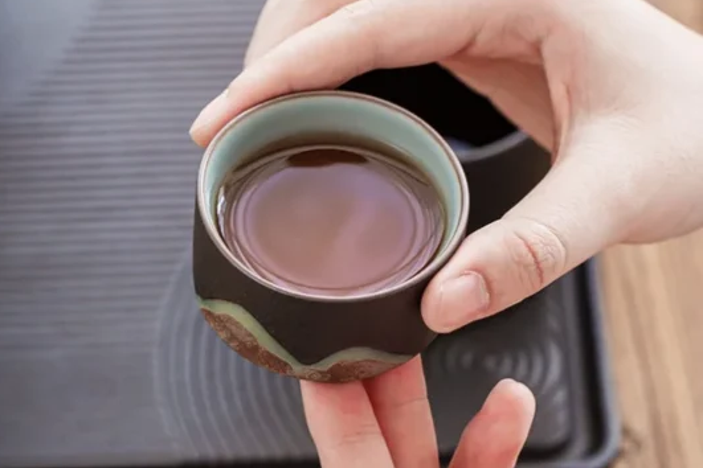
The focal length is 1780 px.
70 centimetres: is the teal glazed rim at [303, 119] farther than that from the camera?
no
20 centimetres: is the brown tea in cup at [331, 218] farther than that from the camera?
yes
70 centimetres: is the small dark cup at [313, 316] farther than that from the camera?
no
